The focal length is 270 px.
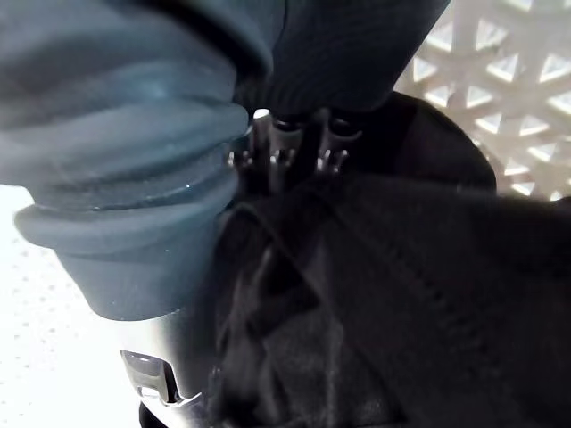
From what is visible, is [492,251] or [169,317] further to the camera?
[169,317]

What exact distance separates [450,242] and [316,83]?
0.045 metres

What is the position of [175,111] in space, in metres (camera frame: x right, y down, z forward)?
(-0.015, -0.017, 0.041)

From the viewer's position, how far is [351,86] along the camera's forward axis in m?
0.070

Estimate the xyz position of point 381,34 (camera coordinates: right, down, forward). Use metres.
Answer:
(0.022, -0.040, 0.058)

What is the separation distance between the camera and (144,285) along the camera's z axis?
65mm

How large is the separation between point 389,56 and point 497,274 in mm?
53

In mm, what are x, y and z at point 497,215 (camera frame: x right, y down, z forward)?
(34, -1, 42)

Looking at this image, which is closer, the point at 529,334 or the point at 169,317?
the point at 529,334

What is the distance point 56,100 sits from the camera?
0.124 ft

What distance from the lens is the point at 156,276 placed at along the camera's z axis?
0.064 meters

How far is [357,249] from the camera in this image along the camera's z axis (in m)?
0.051

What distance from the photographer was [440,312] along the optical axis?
40mm

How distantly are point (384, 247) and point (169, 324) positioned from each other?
57mm

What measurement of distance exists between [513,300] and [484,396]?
0.043 feet

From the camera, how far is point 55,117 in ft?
0.128

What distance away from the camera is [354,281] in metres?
0.050

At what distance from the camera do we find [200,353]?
7.6 centimetres

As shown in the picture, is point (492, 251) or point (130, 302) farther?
point (130, 302)

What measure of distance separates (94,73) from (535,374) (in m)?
0.067
